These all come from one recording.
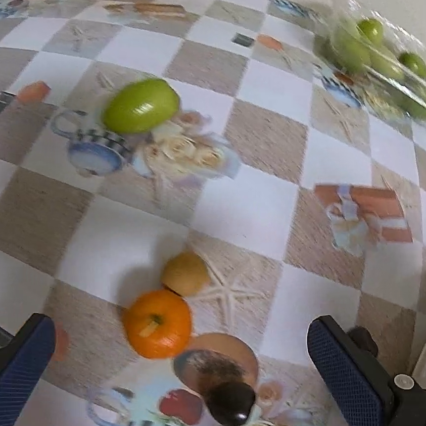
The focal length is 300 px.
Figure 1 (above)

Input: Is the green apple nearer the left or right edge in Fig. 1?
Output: Left
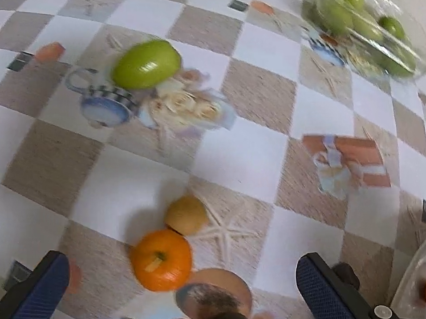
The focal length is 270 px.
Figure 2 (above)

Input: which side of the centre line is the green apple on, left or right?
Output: Left
